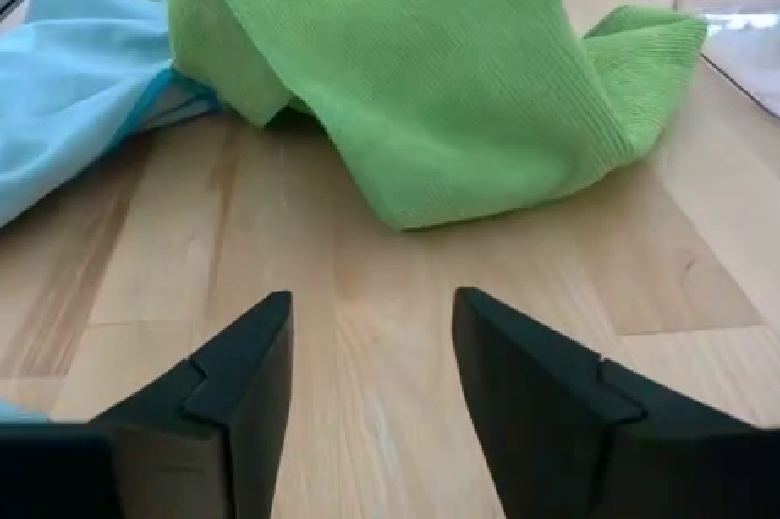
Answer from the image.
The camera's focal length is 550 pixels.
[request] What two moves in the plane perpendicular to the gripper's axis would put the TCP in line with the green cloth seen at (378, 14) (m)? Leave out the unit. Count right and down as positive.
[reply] 0.011, -0.055
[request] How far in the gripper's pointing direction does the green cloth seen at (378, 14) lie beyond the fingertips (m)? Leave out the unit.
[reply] 0.128
